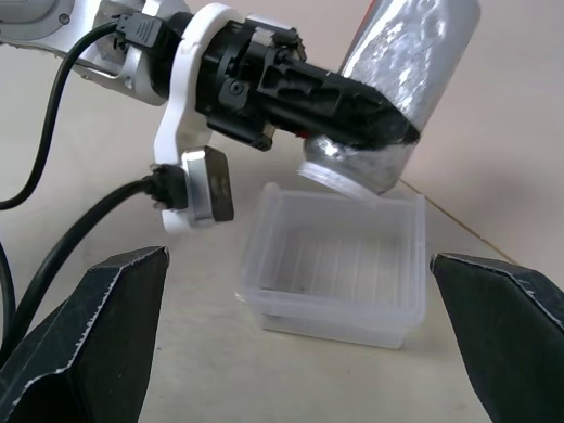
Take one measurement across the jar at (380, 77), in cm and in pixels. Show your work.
Actual size ≈ 4.9 cm
Edges: (344, 59), (436, 105)
Size in pixels = √((436 - 344)² + (105 - 59)²) = 103 px
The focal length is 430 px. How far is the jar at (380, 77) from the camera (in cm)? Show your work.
Depth = focal length · actual size / size in pixels = 430 · 4.9 / 103 = 20.5 cm
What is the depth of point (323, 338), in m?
0.249
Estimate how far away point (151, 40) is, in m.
0.206
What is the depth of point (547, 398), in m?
0.066
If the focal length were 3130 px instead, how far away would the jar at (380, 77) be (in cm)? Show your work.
Depth = focal length · actual size / size in pixels = 3130 · 4.9 / 103 = 148.9 cm
